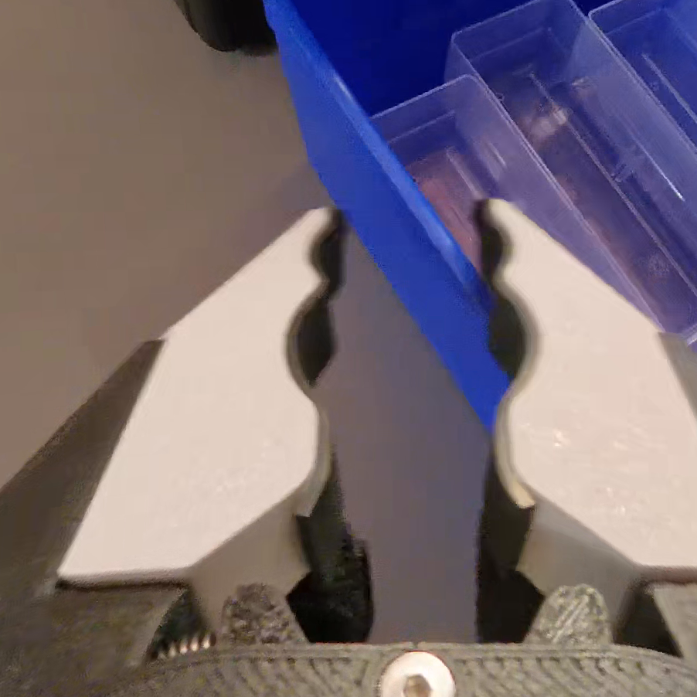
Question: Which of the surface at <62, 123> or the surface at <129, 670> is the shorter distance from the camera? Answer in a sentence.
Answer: The surface at <129, 670> is closer.

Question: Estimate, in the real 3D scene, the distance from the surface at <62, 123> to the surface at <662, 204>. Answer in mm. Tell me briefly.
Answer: Straight line: 242 millimeters.

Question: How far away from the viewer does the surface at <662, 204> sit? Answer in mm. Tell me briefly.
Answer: About 230 millimeters.

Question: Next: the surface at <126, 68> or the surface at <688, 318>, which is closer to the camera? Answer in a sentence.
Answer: That's the surface at <688, 318>.

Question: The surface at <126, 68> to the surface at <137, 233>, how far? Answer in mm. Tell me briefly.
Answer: roughly 77 millimeters

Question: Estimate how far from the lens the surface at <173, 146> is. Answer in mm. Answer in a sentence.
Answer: The surface at <173, 146> sits about 252 millimeters away.

